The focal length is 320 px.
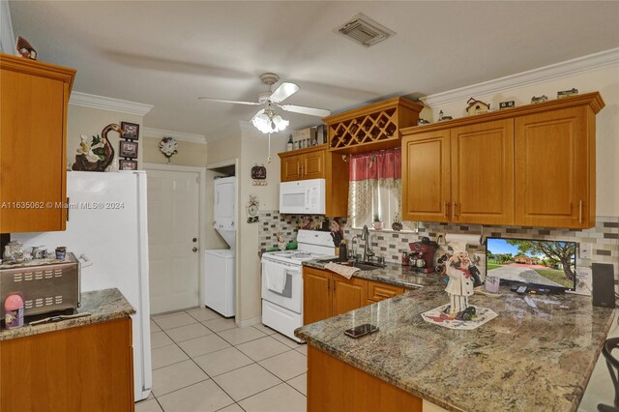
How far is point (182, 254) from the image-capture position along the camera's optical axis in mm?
4785

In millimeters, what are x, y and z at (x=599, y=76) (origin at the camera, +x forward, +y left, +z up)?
(2283, -2052, 915)

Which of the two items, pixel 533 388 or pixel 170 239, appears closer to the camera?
pixel 533 388

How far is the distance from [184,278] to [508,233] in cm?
420

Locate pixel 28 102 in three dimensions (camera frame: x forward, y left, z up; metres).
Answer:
(1.69, 1.48, 0.55)

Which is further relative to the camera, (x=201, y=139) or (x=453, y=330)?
(x=201, y=139)

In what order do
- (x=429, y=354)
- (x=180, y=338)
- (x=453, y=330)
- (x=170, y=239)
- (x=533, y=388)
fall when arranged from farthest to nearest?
1. (x=170, y=239)
2. (x=180, y=338)
3. (x=453, y=330)
4. (x=429, y=354)
5. (x=533, y=388)

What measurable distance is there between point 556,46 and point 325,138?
230 centimetres

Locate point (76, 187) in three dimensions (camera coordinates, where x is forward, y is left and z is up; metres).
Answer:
(2.37, 1.71, 0.14)

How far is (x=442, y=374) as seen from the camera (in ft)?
3.81

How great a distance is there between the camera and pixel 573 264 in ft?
7.65

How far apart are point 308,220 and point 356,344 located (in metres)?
3.13

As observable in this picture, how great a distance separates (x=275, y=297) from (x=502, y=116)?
2985 mm

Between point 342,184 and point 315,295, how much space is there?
1334 millimetres

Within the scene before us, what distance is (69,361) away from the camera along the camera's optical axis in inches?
70.6

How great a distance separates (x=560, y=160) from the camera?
2.18 meters

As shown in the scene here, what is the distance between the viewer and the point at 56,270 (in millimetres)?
1806

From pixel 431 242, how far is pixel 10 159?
123 inches

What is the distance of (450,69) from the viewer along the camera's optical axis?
2477 mm

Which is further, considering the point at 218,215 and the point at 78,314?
the point at 218,215

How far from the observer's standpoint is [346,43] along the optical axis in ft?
6.81

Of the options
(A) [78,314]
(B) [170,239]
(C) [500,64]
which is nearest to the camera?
(A) [78,314]

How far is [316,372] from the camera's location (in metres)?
1.48
